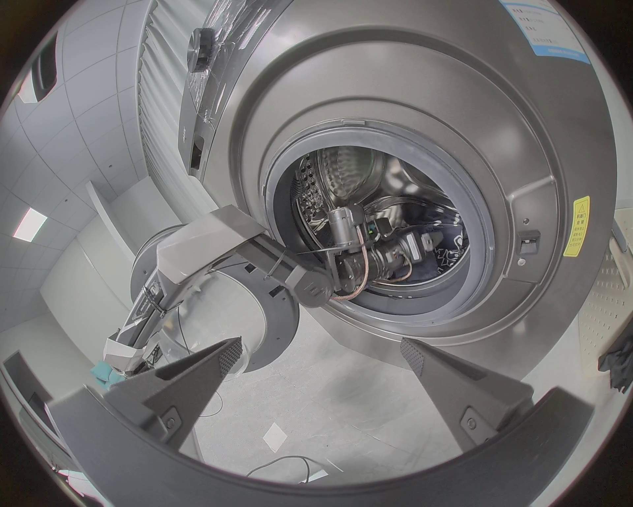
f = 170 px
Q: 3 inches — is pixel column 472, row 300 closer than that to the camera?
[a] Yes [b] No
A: [b]
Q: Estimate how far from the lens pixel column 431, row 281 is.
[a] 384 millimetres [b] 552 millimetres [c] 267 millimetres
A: [c]
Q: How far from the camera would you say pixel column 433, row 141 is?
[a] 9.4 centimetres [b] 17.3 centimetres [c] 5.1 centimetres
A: [a]
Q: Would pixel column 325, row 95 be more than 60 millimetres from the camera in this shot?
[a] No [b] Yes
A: [b]
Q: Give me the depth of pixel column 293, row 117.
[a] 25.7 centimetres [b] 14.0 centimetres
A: [b]
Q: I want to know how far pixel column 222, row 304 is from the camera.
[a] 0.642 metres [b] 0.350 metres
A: [b]
